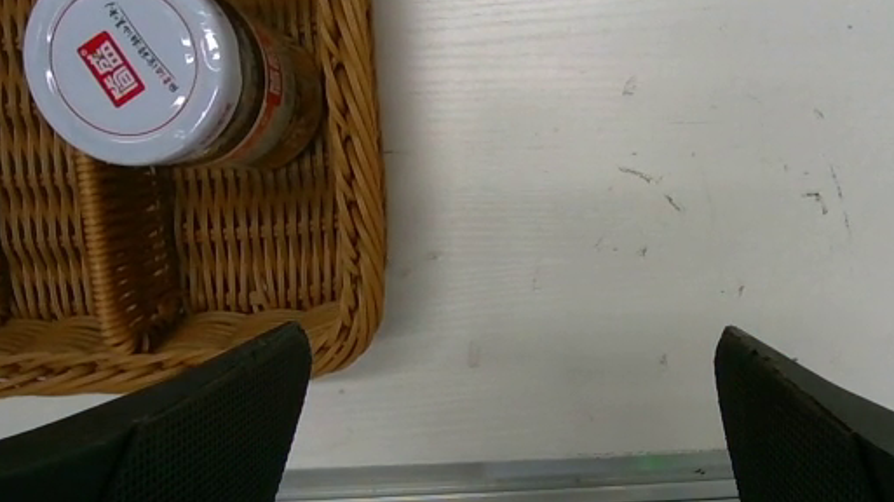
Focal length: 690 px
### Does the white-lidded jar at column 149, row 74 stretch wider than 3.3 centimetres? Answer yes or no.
Yes

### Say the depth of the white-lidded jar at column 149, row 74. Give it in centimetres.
Roughly 20.0 centimetres.

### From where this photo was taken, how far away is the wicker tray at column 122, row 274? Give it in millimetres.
265 millimetres.

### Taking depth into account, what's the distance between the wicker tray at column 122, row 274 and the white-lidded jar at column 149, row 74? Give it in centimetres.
I get 10.1 centimetres.

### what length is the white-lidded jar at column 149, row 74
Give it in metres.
Looks like 0.100 metres.

